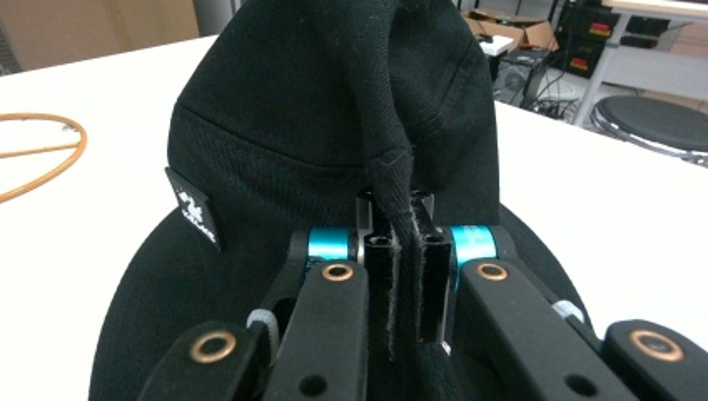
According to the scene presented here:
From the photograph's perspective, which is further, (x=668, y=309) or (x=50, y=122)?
(x=50, y=122)

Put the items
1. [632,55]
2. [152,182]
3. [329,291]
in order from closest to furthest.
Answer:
[329,291] → [152,182] → [632,55]

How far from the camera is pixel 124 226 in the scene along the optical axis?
0.802ft

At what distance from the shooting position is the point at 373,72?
3.62 inches

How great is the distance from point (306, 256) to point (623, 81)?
1.940 metres

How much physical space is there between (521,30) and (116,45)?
2.195 m

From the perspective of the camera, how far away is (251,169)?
0.125 m

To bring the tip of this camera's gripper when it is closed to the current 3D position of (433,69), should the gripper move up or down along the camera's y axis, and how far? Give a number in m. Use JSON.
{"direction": "up", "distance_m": 0.057}

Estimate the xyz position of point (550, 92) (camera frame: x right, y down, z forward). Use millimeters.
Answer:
(1212, -666, 2220)

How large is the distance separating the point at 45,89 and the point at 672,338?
0.558 m

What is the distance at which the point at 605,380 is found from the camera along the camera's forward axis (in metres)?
0.049

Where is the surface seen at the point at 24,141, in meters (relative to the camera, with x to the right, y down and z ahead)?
(-0.296, -0.054, 0.323)

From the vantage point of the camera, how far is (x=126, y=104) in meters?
0.387

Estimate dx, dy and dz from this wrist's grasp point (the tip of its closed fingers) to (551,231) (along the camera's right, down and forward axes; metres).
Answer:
(0.132, 0.014, 0.144)

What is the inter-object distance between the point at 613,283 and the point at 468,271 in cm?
20.5

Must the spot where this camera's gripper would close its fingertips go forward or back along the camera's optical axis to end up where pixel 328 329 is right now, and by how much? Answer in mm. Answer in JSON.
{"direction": "back", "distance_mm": 54}

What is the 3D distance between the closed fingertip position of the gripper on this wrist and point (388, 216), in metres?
0.017

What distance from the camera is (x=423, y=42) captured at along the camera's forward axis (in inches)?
5.17

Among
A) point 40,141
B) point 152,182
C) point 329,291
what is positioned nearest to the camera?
point 329,291

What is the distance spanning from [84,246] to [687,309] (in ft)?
1.203

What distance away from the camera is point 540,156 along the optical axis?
13.38 inches

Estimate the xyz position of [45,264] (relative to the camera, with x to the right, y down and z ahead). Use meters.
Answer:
(-0.186, 0.039, 0.218)

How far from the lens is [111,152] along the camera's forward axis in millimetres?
313

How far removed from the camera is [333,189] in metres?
0.118

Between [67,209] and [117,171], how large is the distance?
1.96 inches

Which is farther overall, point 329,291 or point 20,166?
point 20,166

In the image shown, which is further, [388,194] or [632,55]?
[632,55]
